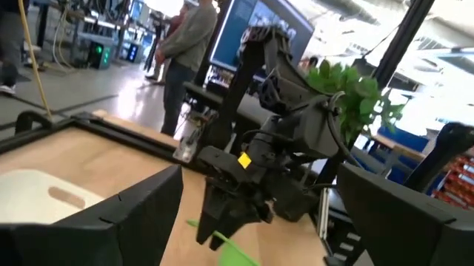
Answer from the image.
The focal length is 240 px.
How far left or right, up or down, and forward or back must the fingertips move to reach the cup at pixel (233, 250)? (Unit: centimetres)
Answer:
Left by 2.2 cm, down by 31.6 cm, forward by 26.5 cm.
Compute the x-y correction (gripper frame, no approach) needed to point the gripper at the basket at pixel (44, 196). (Unit: centimetres)
Answer:
Left by 29.5 cm, down by 14.7 cm.
how far away is the basket at pixel (44, 196) from the camera in this shot
(Unit: centimetres)
Answer:
About 34.7 cm.
